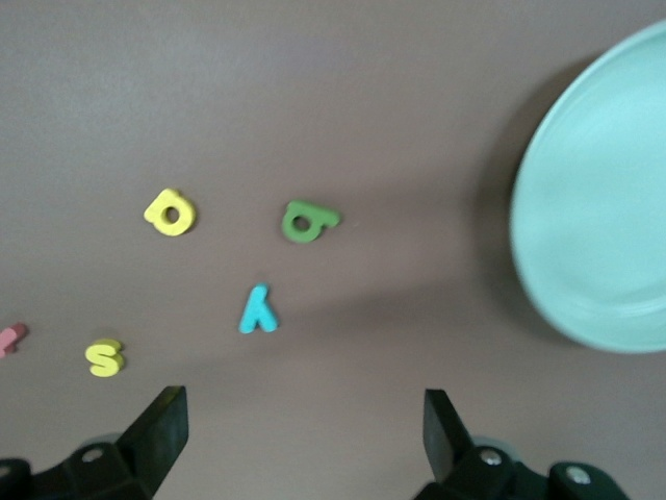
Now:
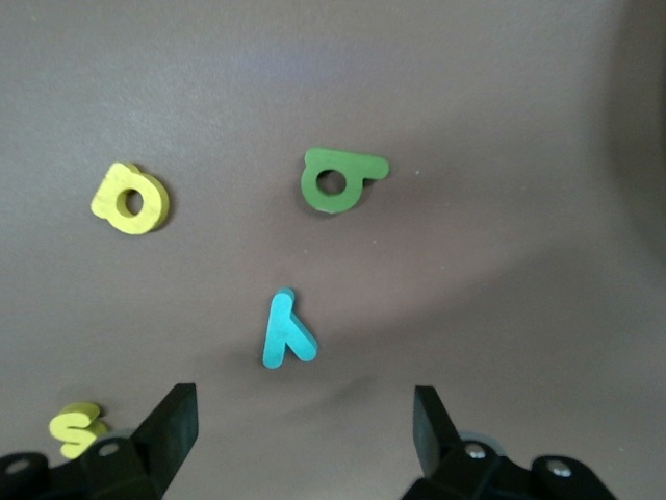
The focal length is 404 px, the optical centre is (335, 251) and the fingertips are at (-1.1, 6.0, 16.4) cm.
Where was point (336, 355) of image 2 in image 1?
[288, 330]
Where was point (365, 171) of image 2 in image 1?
[324, 220]
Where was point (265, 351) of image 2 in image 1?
[242, 322]
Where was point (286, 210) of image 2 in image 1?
[270, 234]
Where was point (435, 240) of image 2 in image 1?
[361, 267]
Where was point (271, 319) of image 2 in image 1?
[249, 301]
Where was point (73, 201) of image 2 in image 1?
[132, 207]
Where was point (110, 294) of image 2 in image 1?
[144, 270]
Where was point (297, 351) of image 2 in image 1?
[264, 324]
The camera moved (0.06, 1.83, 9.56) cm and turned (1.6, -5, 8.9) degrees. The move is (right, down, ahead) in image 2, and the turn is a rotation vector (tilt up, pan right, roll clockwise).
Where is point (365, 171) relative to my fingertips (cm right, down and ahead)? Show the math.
In image 1: (324, 220)
Lens distortion: small
With the camera's turn undone = (324, 220) rotated by (-1.6, 5, -8.9) degrees = (355, 231)
Parallax in y = 231 - 171 = 60 px
Pixels from centre = 231 - 251 = -20 px
Depth = (focal length * move down - pixels from centre * move ahead) / parallax = (404 * 1.83 - (-20) * 9.56) / 60 = (739.32 - (-191.2)) / 60 = 930.52 / 60 = 15.5 cm
Right of the camera = (x - centre x) * depth / focal length = (365 - 335) * 15.5 / 404 = 1.2 cm
Down from the camera = (y - centre y) * depth / focal length = (171 - 251) * 15.5 / 404 = -3.1 cm
Offset = (right, down, depth) - fingertips = (1.2, -3.1, 15.5) - (-1.1, 6.0, 16.4) = (2.3, -9.1, -0.9) cm
Would the fingertips close on that exact spot? no
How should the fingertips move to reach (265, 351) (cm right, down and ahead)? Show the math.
In image 1: (242, 322)
Lens distortion: small
With the camera's turn undone = (242, 322) rotated by (-1.6, 5, -8.9) degrees = (291, 343)
Parallax in x = 291 - 265 = 26 px
Pixels from centre = 291 - 335 = -44 px
Depth = (focal length * move right - pixels from centre * move ahead) / parallax = (404 * 0.06 - (-44) * 9.56) / 26 = (24.24 - (-420.64)) / 26 = 444.88 / 26 = 17.1 cm
Right of the camera = (x - centre x) * depth / focal length = (265 - 335) * 17.1 / 404 = -3.0 cm
Down from the camera = (y - centre y) * depth / focal length = (351 - 251) * 17.1 / 404 = 4.2 cm
Offset = (right, down, depth) - fingertips = (-3.0, 4.2, 17.1) - (-1.1, 6.0, 16.4) = (-1.9, -1.8, 0.7) cm
Would the fingertips close on that exact spot? maybe
